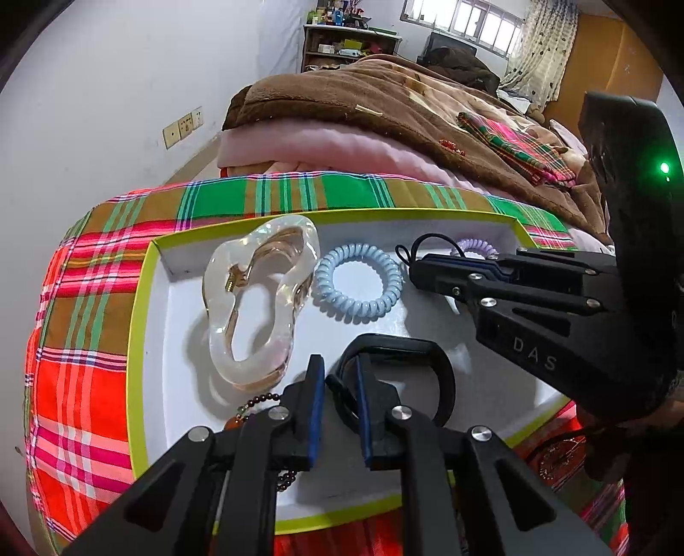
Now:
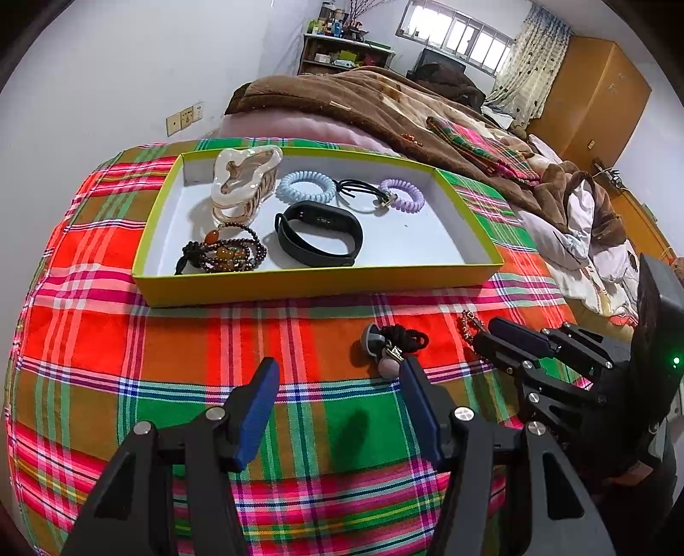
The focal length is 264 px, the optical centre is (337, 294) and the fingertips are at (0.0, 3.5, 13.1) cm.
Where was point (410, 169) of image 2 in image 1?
[484, 222]
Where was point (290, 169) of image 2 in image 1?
[329, 245]
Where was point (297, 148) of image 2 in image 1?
[335, 210]
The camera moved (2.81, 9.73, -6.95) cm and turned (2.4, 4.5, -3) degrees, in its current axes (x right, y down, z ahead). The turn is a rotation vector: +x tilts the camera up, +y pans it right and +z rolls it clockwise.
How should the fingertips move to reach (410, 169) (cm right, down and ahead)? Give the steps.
Match in image 1: (484, 222)
Lens distortion: too large to triangulate
Depth by eye ≈ 26.8 cm
Right of the camera ≈ 8.2 cm
Down from the camera ≈ -14.2 cm
Offset = (right, down, depth) − fingertips = (8.2, -14.2, 26.8) − (0.0, 3.5, 13.1) = (8.2, -17.7, 13.7) cm
Is that point where the fingertips would close? no
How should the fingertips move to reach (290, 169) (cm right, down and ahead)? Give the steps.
Match in image 1: (329, 245)
Lens distortion: too large to triangulate
Depth by eye ≈ 23.7 cm
Right of the camera ≈ -4.6 cm
Down from the camera ≈ -12.3 cm
Offset = (right, down, depth) − fingertips = (-4.6, -12.3, 23.7) − (0.0, 3.5, 13.1) = (-4.6, -15.8, 10.6) cm
Is that point where the fingertips would close? no
